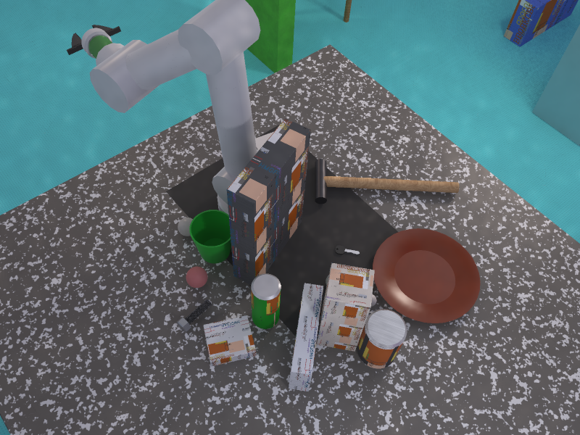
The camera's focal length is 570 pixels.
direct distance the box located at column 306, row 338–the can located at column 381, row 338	13.1 centimetres
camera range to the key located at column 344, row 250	121.2 centimetres
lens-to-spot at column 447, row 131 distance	246.2 centimetres
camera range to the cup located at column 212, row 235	120.8 centimetres
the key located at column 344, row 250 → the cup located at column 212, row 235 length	28.1 centimetres
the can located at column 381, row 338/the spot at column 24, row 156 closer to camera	the can located at column 381, row 338
